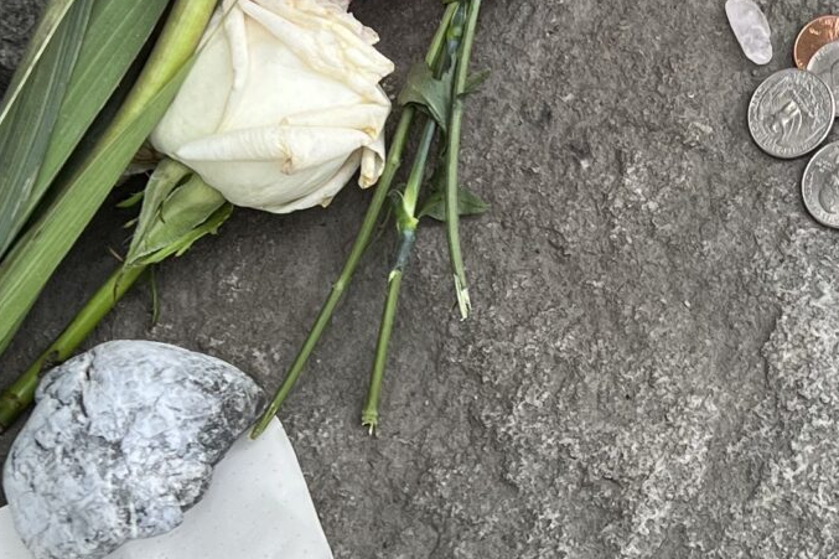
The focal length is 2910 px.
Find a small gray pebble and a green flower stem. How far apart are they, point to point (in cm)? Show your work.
Small gray pebble: pixel (122, 448), depth ≈ 76.9 cm
Green flower stem: pixel (30, 267), depth ≈ 77.5 cm
Offset in the image plane ≈ 5.5 cm
Depth offset = 77.5 - 76.9 = 0.6 cm
Distance = √(offset in the image plane² + depth offset²) = √(5.5² + 0.6²) = 5.5 cm
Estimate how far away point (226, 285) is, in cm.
81.6
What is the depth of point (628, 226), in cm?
79.4
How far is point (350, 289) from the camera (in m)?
0.807
